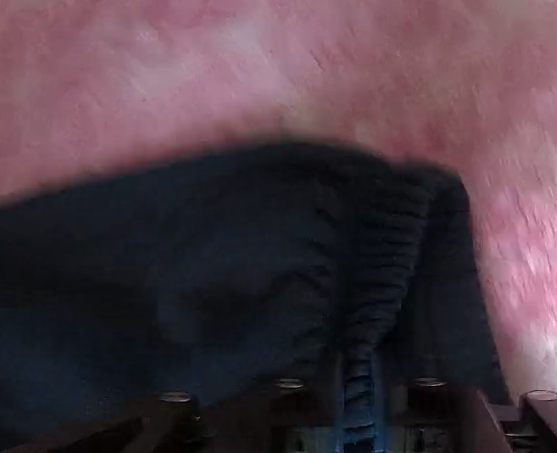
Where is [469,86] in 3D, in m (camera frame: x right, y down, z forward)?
(0.085, -0.064, 0.217)

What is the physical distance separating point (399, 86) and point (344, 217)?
3.57 inches

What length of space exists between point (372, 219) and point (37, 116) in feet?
0.956

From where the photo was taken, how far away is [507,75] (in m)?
0.211

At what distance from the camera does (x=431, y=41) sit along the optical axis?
23.4 cm

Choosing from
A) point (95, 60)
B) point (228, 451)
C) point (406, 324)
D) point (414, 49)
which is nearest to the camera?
point (228, 451)

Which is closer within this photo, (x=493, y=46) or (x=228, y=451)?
(x=228, y=451)

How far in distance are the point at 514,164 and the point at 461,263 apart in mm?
61

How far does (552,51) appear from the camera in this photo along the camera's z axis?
0.205m

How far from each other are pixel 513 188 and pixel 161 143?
0.628ft

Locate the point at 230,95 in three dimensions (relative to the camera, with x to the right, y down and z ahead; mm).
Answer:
(-28, -72, 279)

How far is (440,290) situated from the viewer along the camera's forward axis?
0.163 meters

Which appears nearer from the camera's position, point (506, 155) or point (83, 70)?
point (506, 155)

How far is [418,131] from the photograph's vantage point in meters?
0.221

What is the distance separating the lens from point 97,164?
306 mm

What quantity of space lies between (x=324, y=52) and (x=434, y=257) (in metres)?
0.140

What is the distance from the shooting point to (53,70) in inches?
14.37

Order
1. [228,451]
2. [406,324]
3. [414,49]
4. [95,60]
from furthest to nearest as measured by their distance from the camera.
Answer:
[95,60] > [414,49] > [406,324] > [228,451]

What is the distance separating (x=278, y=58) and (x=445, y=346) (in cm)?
18.3

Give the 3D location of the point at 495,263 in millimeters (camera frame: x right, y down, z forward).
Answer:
(84, 14, 188)

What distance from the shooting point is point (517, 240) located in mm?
187

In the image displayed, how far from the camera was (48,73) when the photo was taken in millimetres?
367

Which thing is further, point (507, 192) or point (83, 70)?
point (83, 70)
